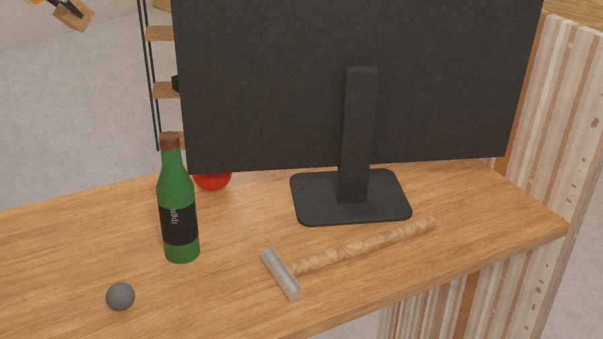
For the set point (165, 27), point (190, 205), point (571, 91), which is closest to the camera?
point (190, 205)

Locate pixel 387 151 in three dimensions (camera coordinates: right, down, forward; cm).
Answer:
(16.1, -3.5, 110.1)

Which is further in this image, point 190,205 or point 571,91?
point 571,91

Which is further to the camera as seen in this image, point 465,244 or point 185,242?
point 465,244

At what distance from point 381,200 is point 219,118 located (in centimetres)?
35.3

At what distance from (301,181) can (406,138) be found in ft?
0.758

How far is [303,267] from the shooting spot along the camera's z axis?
37.59 inches

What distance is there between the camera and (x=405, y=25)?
96.8 cm

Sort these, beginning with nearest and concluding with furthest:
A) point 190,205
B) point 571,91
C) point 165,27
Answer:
point 190,205
point 571,91
point 165,27

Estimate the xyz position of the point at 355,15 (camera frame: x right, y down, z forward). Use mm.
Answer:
(87, -249, 946)

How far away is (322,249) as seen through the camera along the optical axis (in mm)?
1025

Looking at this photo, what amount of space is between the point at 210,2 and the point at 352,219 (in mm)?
456

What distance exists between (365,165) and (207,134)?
0.958ft

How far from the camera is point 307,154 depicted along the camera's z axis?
3.544ft

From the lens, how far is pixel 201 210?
3.637ft

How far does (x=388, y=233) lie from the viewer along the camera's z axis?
102.5cm

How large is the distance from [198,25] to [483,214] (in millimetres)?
629

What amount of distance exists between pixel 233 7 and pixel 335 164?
0.350 m

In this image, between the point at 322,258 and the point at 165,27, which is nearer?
the point at 322,258

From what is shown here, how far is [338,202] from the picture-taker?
111.8cm

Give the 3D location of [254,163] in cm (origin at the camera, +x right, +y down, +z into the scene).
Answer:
(-8.6, -1.2, 107.5)

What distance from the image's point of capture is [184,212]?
3.058 feet

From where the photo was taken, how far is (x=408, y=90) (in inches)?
40.79
